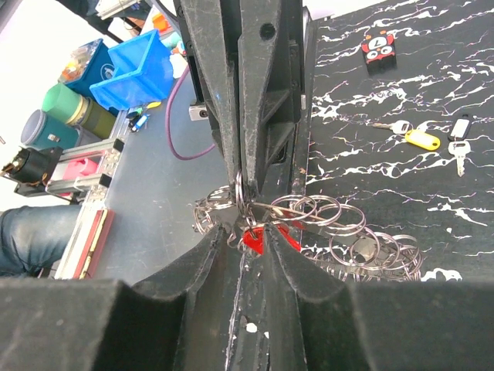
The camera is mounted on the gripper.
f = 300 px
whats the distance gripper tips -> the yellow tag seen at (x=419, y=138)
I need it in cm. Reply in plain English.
Distance from the claw tips to the yellow tag seen at (x=419, y=138) is estimated at 40.0 cm.

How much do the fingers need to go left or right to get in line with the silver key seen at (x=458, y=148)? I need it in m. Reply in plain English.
Compared with the fingertips, the silver key seen at (x=458, y=148) sits off to the side by 0.293 m right.

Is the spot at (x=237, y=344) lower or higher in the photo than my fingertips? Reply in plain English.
The spot at (x=237, y=344) is lower in the photo.

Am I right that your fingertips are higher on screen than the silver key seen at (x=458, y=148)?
No.

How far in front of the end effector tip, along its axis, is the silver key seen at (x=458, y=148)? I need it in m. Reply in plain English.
The approach-axis offset between the TCP and the silver key seen at (x=458, y=148) is 0.229 m.

